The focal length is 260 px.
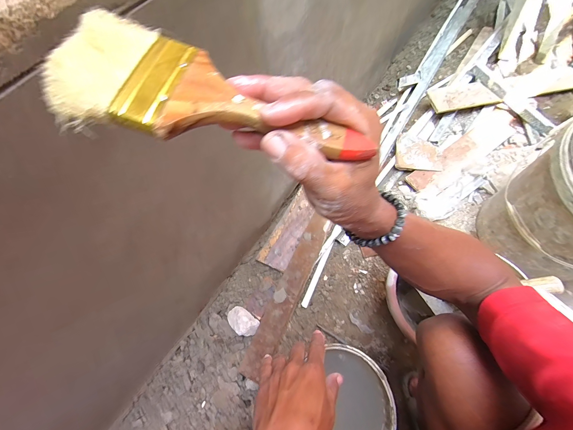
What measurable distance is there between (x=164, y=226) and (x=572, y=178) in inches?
25.46

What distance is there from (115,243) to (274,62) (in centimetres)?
33.5

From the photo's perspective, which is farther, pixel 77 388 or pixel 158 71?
pixel 77 388

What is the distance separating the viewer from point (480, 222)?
0.70 metres

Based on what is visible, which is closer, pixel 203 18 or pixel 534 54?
pixel 203 18

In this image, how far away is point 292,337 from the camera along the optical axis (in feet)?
2.12

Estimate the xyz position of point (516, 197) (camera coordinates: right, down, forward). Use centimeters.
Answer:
(49.6, -3.8, 55.4)

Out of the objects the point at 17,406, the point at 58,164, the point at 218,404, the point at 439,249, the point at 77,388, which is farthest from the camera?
the point at 218,404

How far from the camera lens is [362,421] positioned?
1.606 ft

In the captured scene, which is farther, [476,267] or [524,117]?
[524,117]

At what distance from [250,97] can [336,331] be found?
0.63m

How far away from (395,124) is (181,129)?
2.873 ft

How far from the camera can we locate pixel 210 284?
63.3 centimetres

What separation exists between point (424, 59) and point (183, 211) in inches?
43.58

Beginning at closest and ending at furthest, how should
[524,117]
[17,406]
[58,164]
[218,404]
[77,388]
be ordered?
[58,164] → [17,406] → [77,388] → [218,404] → [524,117]

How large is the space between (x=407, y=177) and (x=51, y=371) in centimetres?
87.4

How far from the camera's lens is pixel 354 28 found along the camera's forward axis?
1.895 ft

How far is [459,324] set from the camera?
0.33m

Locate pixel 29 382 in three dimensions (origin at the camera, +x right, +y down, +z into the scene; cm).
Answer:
(-31.1, 20.2, 31.1)

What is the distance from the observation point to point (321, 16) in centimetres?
43.9

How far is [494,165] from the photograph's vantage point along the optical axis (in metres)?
0.78

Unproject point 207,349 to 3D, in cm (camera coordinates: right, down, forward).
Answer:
(-19.1, 32.5, 62.2)

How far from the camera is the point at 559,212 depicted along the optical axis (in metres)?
0.46
